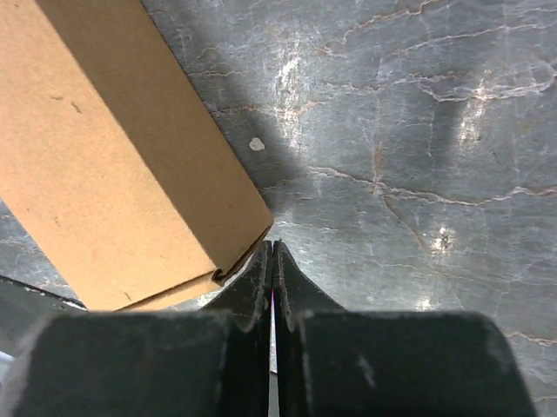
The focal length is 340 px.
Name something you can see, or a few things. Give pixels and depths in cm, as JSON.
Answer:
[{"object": "box", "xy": [114, 166], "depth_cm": 11.7}]

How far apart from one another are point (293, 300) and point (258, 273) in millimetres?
24

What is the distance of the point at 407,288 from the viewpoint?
15.7cm

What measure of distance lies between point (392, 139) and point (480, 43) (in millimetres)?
41

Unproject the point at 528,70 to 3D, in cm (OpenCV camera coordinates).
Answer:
(8.0, -4.4, 10.7)

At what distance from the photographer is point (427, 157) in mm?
130

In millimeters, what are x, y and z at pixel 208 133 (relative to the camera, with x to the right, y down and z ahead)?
(-30, -33, 150)

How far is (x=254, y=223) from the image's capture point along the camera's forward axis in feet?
0.489

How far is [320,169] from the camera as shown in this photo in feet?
0.487

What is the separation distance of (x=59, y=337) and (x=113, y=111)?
0.318ft

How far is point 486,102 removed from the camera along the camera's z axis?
11.5 centimetres

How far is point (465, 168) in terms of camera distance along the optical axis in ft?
0.415

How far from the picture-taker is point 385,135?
13.2 centimetres

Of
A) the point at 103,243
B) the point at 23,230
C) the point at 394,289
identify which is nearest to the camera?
the point at 103,243

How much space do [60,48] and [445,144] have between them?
135 mm

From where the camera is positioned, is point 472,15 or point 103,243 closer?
point 472,15

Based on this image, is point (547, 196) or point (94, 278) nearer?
point (547, 196)

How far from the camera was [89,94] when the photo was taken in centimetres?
11.0
